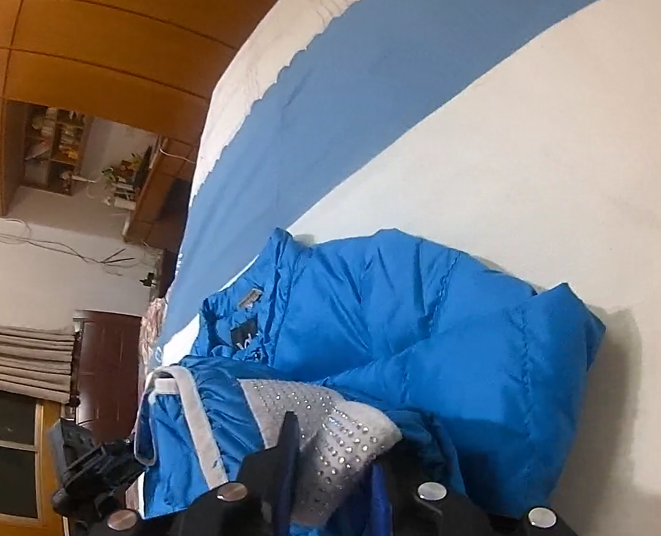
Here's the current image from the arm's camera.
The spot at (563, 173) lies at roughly 0.14 m from the camera.
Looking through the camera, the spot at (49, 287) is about 2.09 m away.
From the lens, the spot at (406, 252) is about 0.18 m away.
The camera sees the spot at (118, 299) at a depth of 2.40 m.
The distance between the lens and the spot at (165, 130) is 1.95 m.
